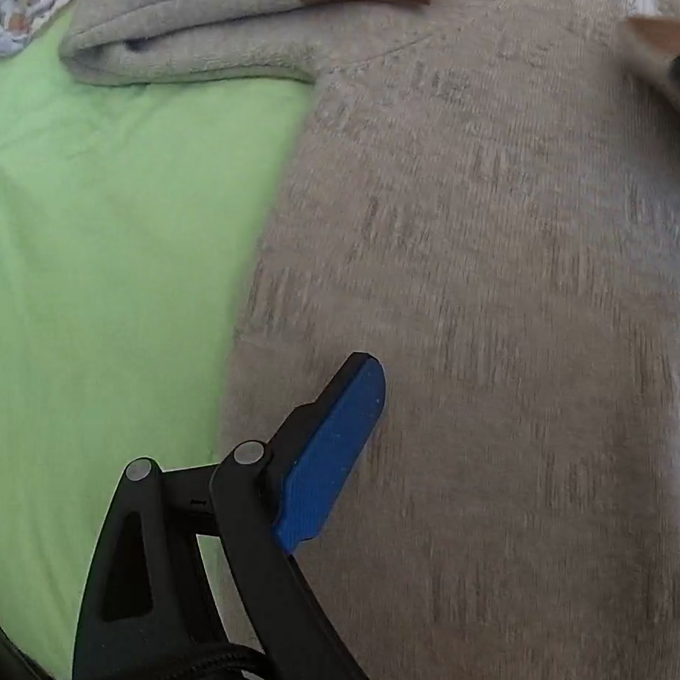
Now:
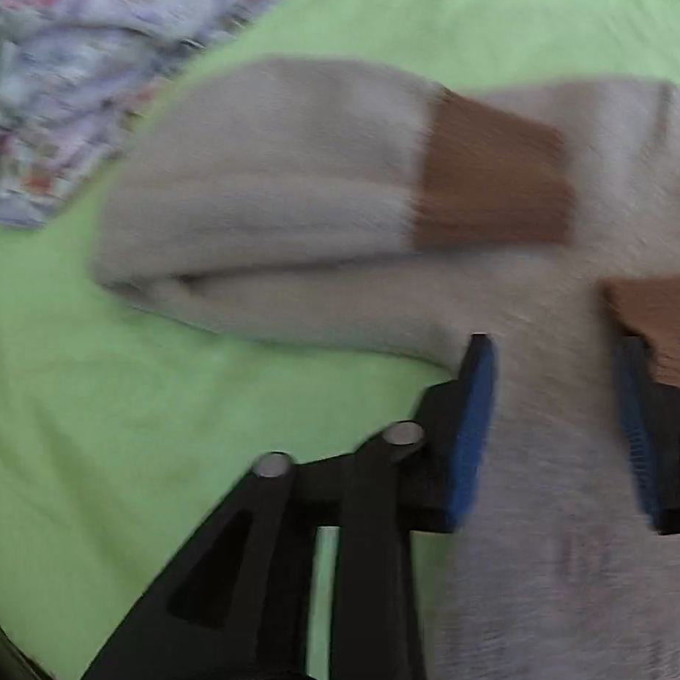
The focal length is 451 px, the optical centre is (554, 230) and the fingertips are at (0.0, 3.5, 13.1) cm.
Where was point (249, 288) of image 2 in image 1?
[177, 41]
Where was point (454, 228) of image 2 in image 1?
out of view
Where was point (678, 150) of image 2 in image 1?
out of view
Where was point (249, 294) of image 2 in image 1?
[177, 45]
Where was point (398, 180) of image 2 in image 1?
out of view
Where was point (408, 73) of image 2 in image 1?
out of view
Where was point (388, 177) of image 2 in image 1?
out of view
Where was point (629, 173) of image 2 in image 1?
out of view
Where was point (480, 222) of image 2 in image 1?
out of view
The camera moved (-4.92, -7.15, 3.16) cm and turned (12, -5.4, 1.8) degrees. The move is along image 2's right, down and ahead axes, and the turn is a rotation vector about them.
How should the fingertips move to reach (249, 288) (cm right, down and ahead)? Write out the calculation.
In image 1: (177, 41)
Lens distortion: too large to triangulate
Estimated depth ≈ 14.0 cm
Right of the camera ≈ -11.5 cm
Down from the camera ≈ 2.2 cm
From the fingertips = (right, down, depth) - fingertips = (-11.5, 2.2, 14.0) - (0.0, 3.5, 13.1) = (-11.5, -1.3, 0.9) cm
Between the fingers? no
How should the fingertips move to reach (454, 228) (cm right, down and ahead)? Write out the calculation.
In image 1: out of view, so can't triangulate
Estimated depth ≈ 16.5 cm
Right of the camera = (x - centre x) * depth / focal length = (454 - 554) * 16.5 / 451 = -3.7 cm
Down from the camera = (y - centre y) * depth / focal length = (228 - 230) * 16.5 / 451 = -0.1 cm
From the fingertips = (right, down, depth) - fingertips = (-3.7, -0.1, 16.5) - (0.0, 3.5, 13.1) = (-3.7, -3.6, 3.4) cm
Between the fingers? no
